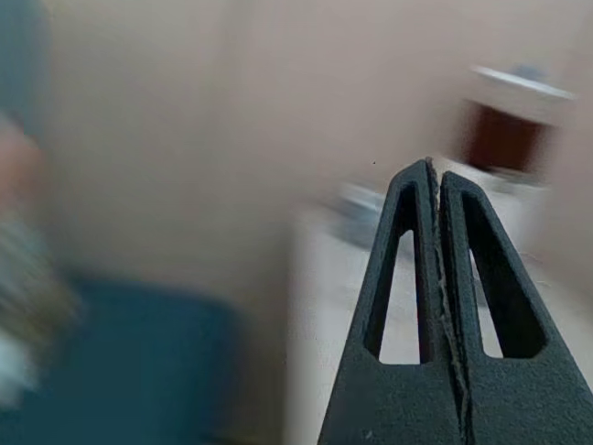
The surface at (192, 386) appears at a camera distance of 3.8 ft.
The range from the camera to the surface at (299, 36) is 4.7 ft.
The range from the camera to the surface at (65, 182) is 5.0 ft.
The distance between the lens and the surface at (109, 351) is 3.9 ft.
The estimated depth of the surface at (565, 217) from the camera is 5.2 ft.
